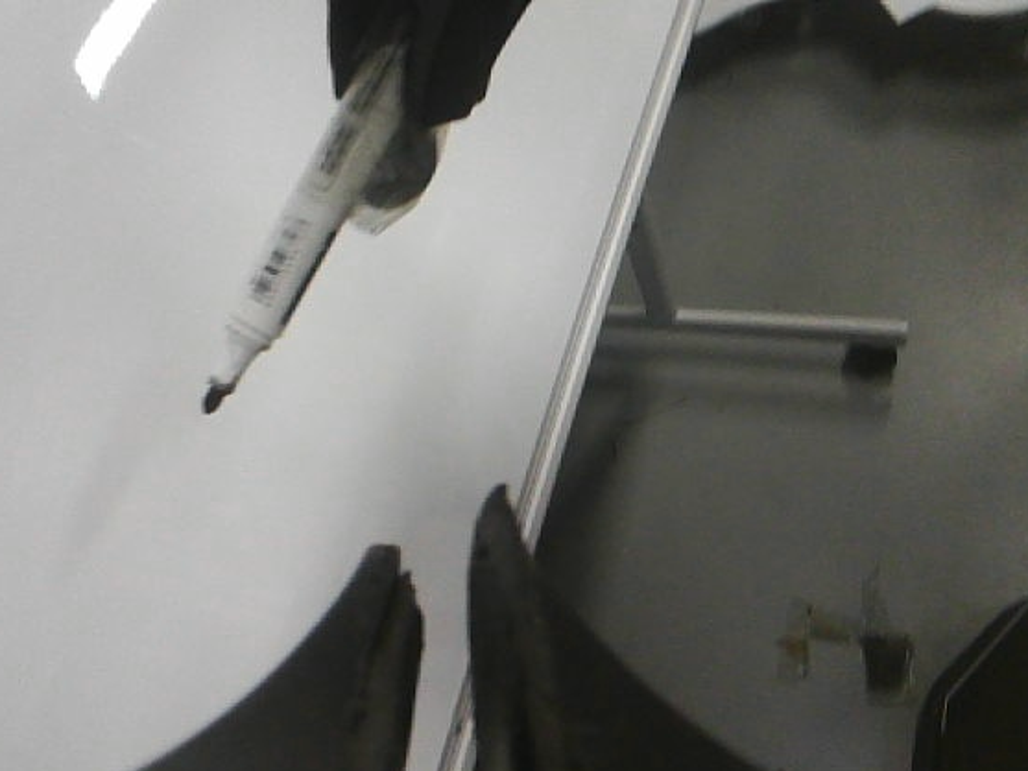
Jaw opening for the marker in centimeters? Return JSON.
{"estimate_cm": 1.3}
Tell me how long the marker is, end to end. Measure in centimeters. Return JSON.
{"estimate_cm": 10.5}
